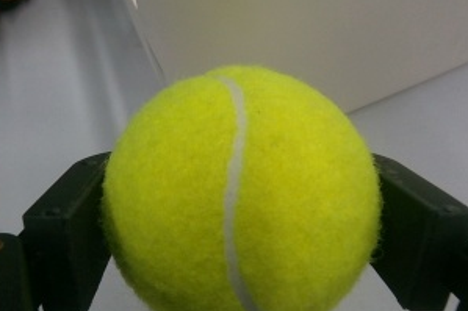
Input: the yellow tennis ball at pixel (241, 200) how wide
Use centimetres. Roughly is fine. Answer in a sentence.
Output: A gripper closing on the yellow tennis ball at pixel (241, 200) needs an opening of about 6 cm.
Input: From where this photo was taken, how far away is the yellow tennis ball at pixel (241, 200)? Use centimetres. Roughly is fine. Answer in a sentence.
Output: The z-distance from the camera to the yellow tennis ball at pixel (241, 200) is 7 cm.
